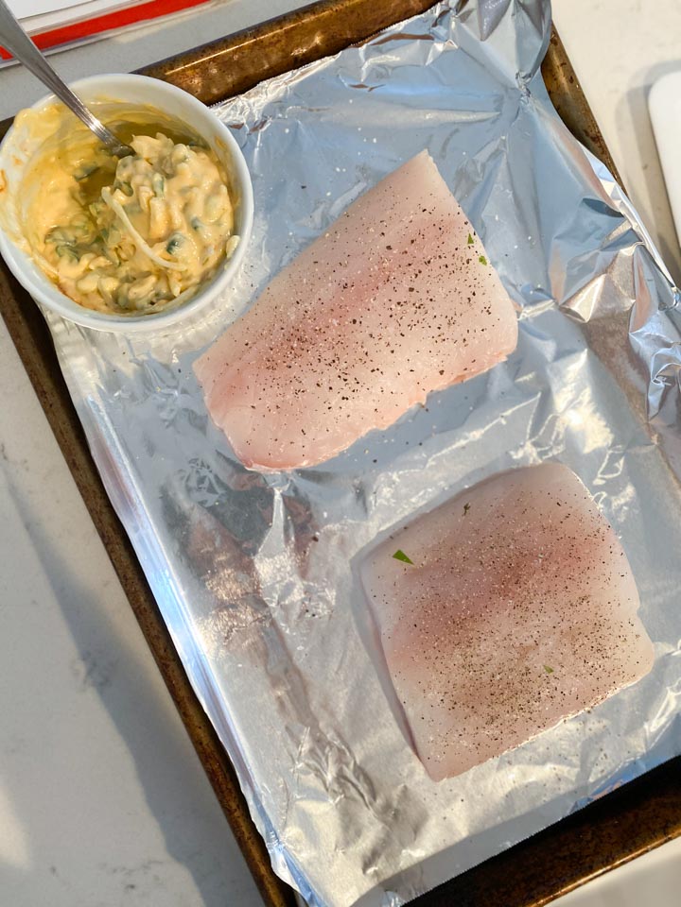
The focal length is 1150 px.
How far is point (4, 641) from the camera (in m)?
0.463
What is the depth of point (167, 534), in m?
0.456
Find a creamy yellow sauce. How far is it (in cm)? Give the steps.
Location: (129, 221)
Edges: (25, 212), (233, 231)
Size in pixels = √((233 − 25)² + (231 − 212)²) = 209 px
Actual size ≈ 7.8 cm
Depth = focal length × actual size ÷ size in pixels = 1150 × 7.8 ÷ 209 = 42.9 cm
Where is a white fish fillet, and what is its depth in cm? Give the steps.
Location: (358, 327)
Edges: (228, 437), (472, 231)
Size in pixels = √((472 − 228)² + (437 − 231)²) = 319 px
Actual size ≈ 12.6 cm
Depth = focal length × actual size ÷ size in pixels = 1150 × 12.6 ÷ 319 = 45.4 cm
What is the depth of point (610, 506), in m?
0.475
